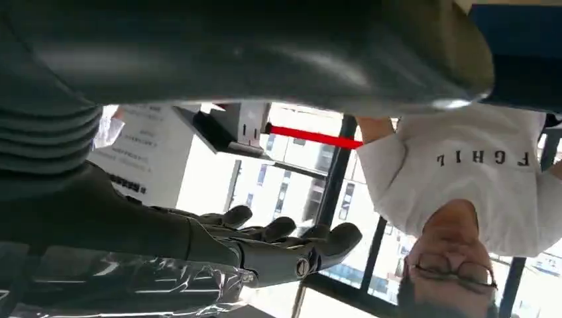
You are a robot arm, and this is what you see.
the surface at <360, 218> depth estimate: 3.333 m
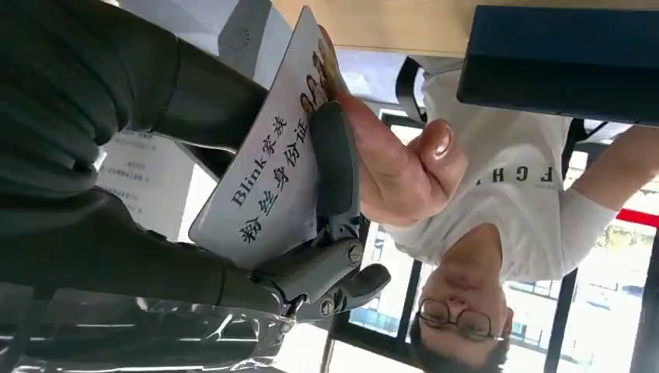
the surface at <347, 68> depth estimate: 2.626 m
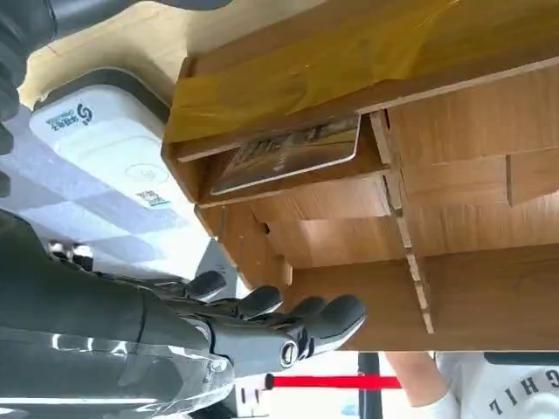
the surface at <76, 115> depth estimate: 0.227 m
